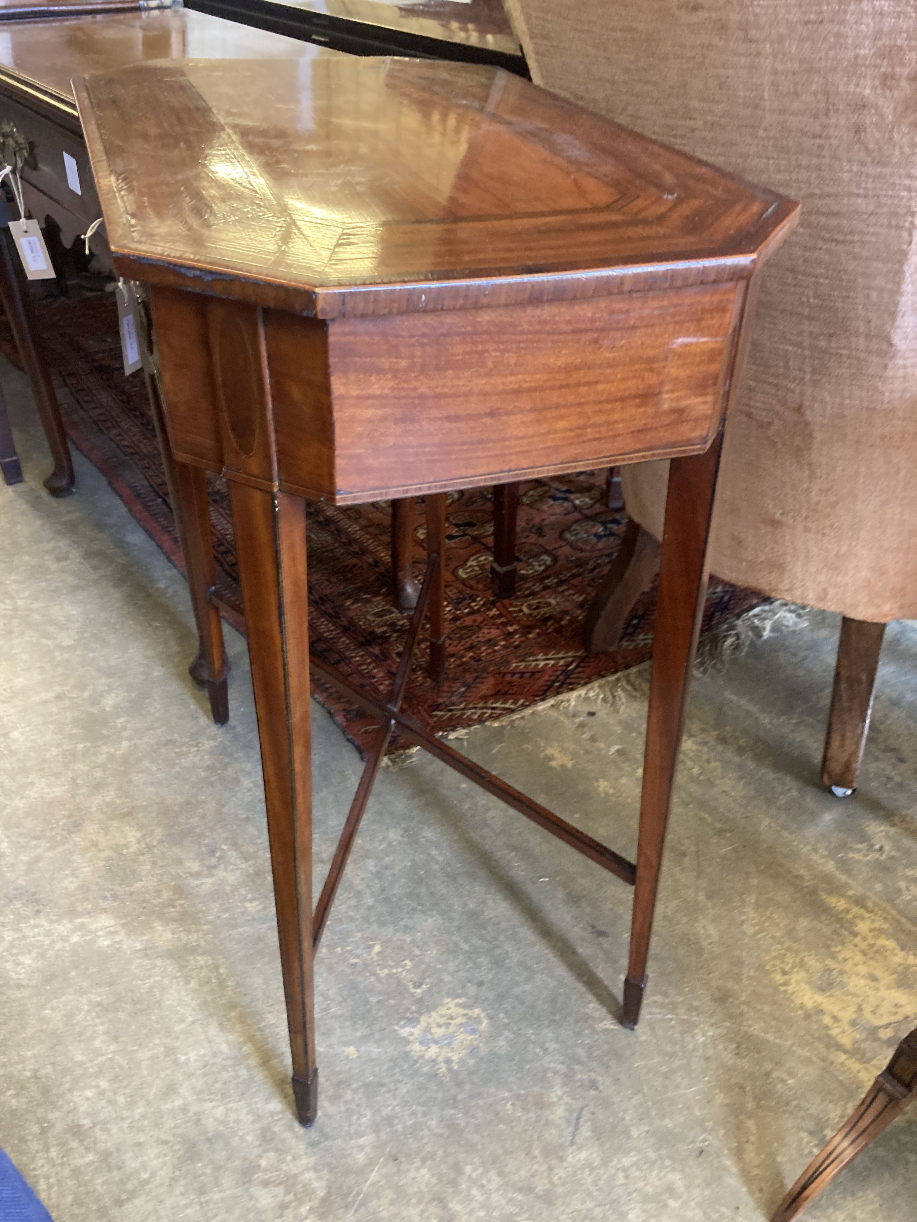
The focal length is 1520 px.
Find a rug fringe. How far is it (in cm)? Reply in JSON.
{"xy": [640, 676], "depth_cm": 183.0}
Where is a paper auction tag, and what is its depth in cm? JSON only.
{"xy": [129, 327], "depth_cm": 148.2}
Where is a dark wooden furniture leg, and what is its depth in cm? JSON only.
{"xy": [284, 740], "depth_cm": 111.5}
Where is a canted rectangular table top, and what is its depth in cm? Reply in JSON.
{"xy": [400, 190], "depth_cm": 105.6}
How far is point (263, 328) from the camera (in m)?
0.947
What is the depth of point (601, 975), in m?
1.426
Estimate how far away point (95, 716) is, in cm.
175.8
